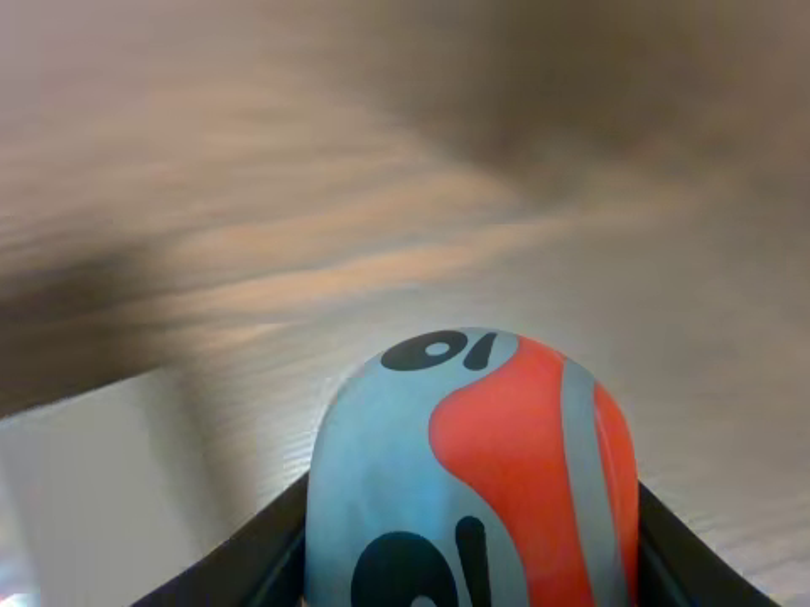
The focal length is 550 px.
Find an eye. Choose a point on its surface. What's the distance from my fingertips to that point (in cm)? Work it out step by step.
Where the fingertips would meet: at (466, 502), depth ≈ 9.5 cm
Eye: at (422, 353), depth ≈ 8.2 cm
Ahead = object depth − fingertip depth = 8.2 − 9.5 = -1.3 cm
Right of the fingertips ≈ -0.6 cm
Down from the fingertips ≈ -2.7 cm
Straight-line distance = √(ahead² + right² + down²) = √((-1.3)² + (-0.6)² + (-2.7)²) = 3.1 cm
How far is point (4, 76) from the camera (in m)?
0.237
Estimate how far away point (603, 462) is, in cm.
7.2
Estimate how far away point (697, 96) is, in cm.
22.3
